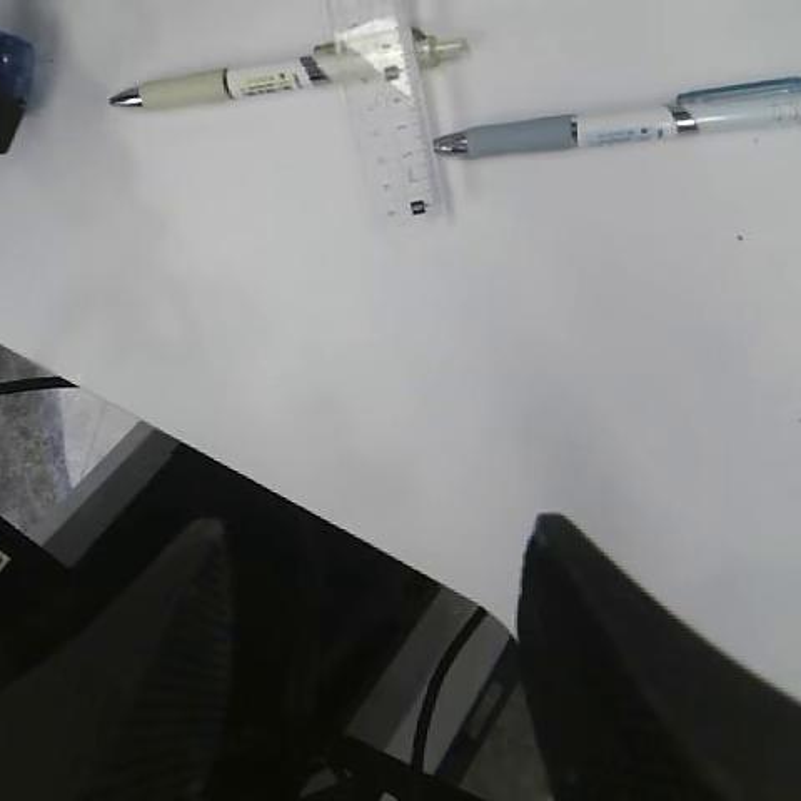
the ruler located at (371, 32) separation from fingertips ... 24.5 centimeters
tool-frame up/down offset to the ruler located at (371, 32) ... up by 6.0 centimeters
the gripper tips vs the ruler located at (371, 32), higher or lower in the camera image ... lower
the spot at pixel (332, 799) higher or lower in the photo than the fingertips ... lower
